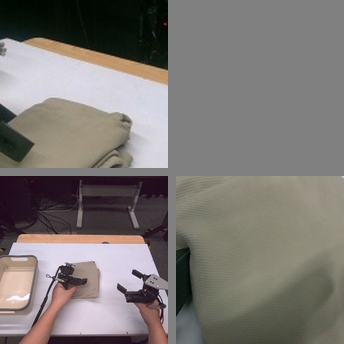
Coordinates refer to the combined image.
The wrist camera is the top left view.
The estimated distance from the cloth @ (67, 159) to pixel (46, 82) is 23.2 cm.
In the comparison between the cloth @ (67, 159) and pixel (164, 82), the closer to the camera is the cloth @ (67, 159).
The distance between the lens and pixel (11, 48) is 65.6 cm.
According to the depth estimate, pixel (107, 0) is 195.3 cm from the camera.
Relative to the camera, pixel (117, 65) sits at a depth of 59.7 cm.
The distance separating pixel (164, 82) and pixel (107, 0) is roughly 154.0 cm.
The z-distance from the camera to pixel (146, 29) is 199.8 cm.
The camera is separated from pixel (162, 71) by 57.2 cm.
